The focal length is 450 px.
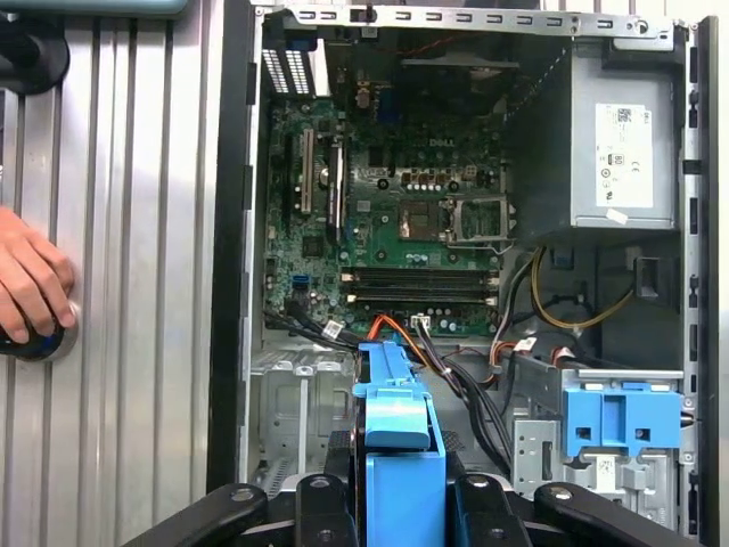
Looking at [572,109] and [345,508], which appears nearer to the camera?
[345,508]

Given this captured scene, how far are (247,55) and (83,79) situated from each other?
0.293 m

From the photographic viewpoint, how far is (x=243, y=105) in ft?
1.037

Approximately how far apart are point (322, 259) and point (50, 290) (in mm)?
271

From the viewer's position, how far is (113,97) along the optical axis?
0.494 metres

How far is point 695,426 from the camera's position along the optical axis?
0.319 metres

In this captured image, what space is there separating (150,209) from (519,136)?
1.295 feet

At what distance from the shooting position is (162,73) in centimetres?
49.5

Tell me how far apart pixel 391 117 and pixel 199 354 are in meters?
0.323

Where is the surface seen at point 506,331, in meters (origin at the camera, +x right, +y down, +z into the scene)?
(0.151, 0.055, 0.473)

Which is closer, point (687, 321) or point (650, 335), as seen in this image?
point (687, 321)

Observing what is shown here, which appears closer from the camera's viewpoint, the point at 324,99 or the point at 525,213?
the point at 525,213

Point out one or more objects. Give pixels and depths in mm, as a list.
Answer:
- motherboard [398, 215]: 472 mm

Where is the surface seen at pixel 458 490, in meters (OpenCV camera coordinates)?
(0.024, 0.053, 0.113)

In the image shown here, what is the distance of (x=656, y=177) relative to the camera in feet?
1.096

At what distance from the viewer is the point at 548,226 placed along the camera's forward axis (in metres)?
0.372

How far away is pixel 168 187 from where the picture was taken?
49.1cm

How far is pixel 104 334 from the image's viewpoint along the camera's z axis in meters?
0.485
